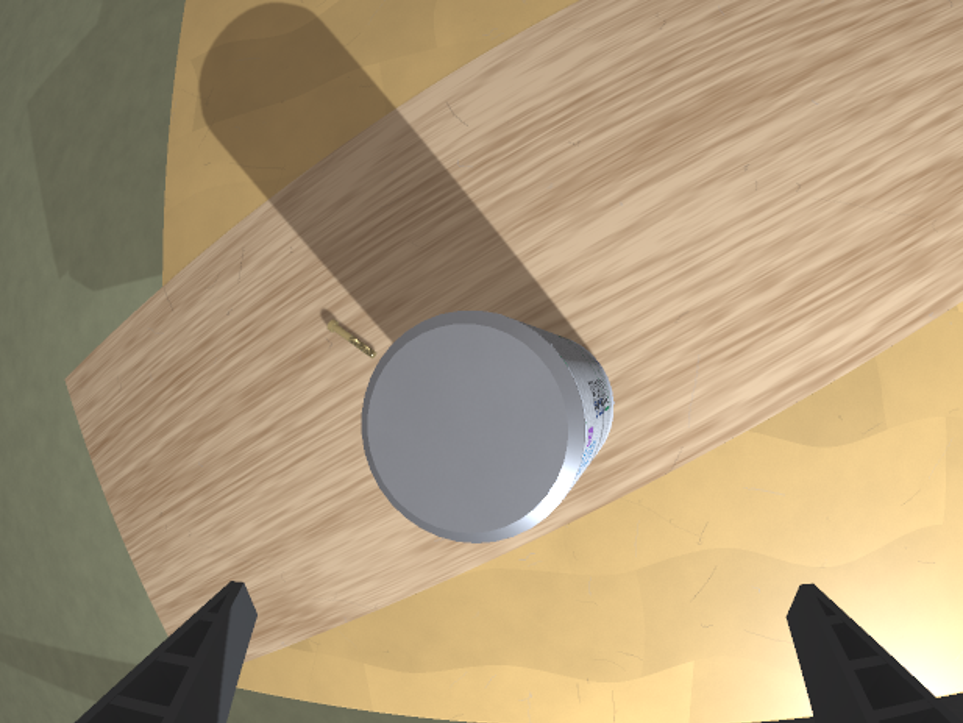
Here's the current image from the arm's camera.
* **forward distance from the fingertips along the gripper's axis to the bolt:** 8.0 inches
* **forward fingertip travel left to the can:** 2.7 inches
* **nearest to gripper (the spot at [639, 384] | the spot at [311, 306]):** the spot at [639, 384]
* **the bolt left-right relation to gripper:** left
